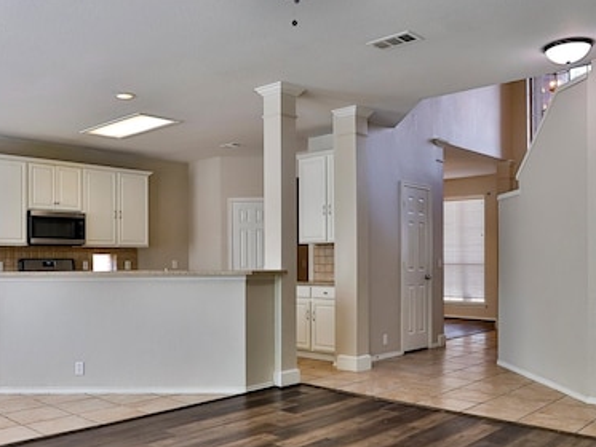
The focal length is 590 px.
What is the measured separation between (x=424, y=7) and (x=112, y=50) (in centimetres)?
218

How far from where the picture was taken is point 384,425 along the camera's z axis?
399cm

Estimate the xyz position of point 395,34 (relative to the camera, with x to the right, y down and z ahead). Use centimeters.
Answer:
(65, -127, 411)

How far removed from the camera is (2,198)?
6.73 meters

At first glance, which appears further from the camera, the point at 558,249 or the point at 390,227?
the point at 390,227

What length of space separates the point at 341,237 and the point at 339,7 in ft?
9.39

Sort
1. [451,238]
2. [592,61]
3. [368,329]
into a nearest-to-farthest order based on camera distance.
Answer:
1. [592,61]
2. [368,329]
3. [451,238]

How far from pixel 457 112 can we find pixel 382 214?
8.36ft

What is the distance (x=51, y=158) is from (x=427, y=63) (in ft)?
16.7

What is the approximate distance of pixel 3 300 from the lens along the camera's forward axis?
4.76 m

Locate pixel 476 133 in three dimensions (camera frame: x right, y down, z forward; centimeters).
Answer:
(258, -129, 879)

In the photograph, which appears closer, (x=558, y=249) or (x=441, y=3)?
(x=441, y=3)

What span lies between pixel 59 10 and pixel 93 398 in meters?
2.90

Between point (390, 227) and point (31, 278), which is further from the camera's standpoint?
point (390, 227)

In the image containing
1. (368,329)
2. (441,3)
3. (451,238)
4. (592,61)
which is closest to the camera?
(441,3)

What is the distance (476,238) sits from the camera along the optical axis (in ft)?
37.1

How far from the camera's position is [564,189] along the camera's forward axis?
5048 mm

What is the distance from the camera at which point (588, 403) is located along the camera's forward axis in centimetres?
456

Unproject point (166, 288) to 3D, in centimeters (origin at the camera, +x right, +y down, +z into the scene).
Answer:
(-111, 55, 490)

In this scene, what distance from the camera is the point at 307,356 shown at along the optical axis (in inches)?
268

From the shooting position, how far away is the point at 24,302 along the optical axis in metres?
4.79

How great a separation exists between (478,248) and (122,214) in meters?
6.67

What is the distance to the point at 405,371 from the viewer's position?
5.90 m
